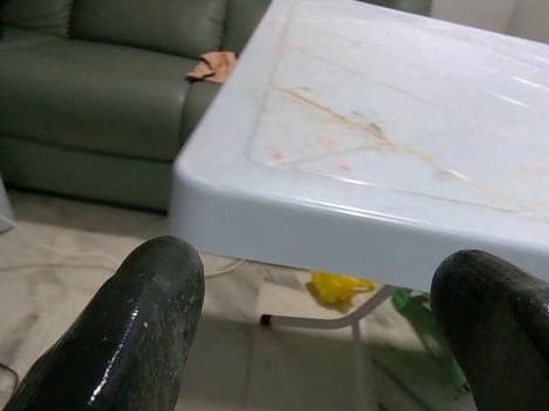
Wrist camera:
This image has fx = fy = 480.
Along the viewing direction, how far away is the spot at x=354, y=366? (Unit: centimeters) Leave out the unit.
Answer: 107.4
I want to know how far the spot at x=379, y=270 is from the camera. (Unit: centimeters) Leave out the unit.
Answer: 25.7
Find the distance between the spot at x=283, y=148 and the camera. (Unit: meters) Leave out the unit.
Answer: 0.301
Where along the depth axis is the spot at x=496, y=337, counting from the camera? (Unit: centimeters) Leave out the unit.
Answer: 7.8
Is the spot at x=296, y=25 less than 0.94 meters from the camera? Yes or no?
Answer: Yes.
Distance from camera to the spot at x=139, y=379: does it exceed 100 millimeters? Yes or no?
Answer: No.
